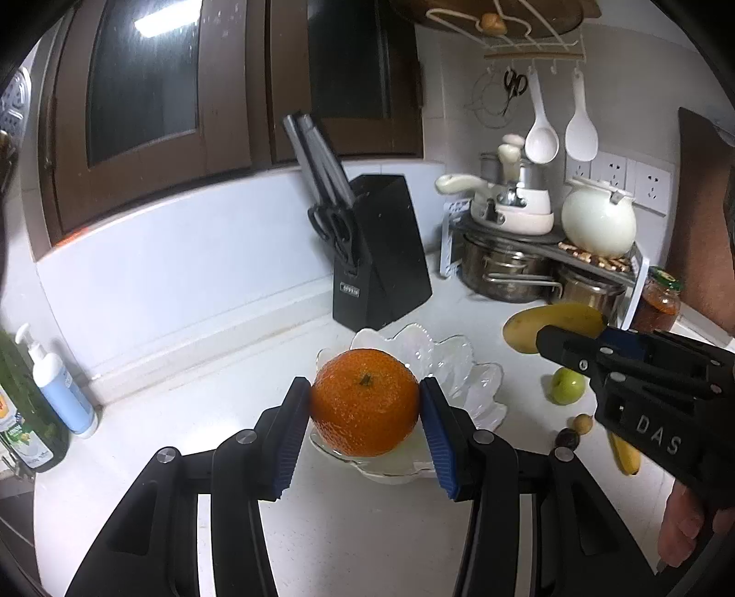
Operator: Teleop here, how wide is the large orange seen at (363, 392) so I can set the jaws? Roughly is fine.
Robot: 4 cm.
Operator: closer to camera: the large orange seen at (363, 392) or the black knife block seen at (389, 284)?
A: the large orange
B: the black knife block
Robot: A
